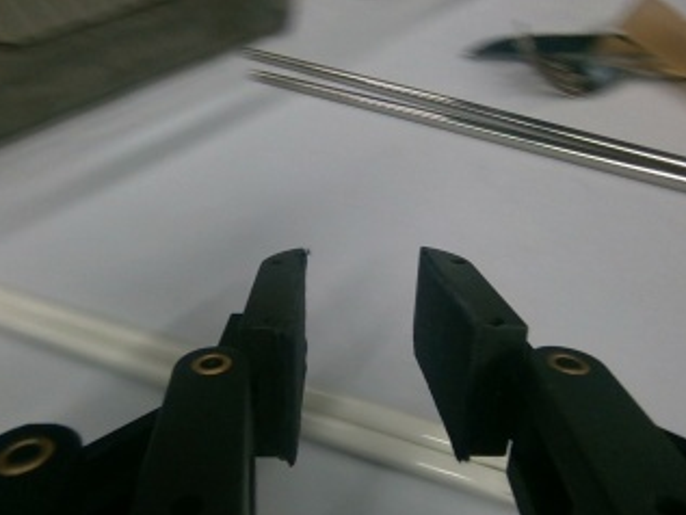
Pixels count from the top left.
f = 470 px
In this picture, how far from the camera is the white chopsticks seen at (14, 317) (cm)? ~13 cm
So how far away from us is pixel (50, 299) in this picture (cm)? ~13 cm
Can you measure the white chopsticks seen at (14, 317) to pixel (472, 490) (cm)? ~14 cm
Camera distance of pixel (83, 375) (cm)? ~13 cm
